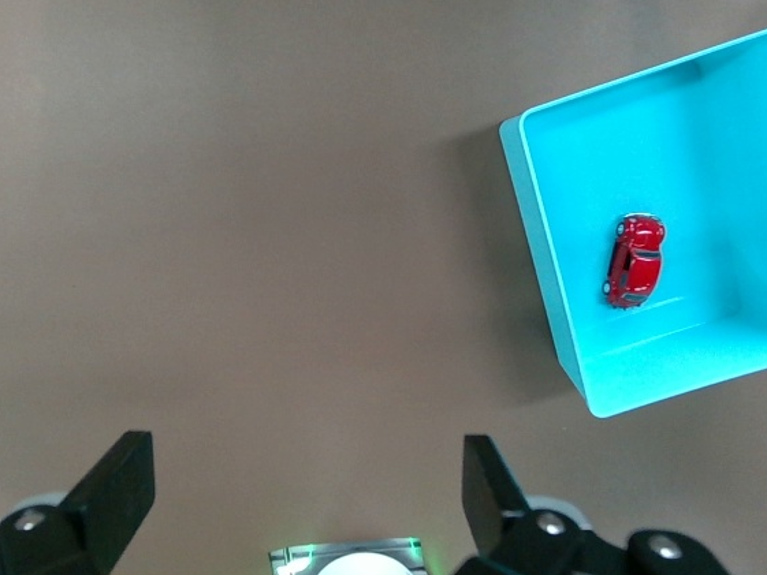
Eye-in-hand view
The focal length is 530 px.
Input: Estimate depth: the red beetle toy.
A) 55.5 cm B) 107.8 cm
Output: A)
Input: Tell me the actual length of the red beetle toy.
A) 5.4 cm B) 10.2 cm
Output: B)
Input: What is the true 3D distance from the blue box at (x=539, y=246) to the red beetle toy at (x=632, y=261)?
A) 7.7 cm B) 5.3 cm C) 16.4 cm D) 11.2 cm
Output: D)
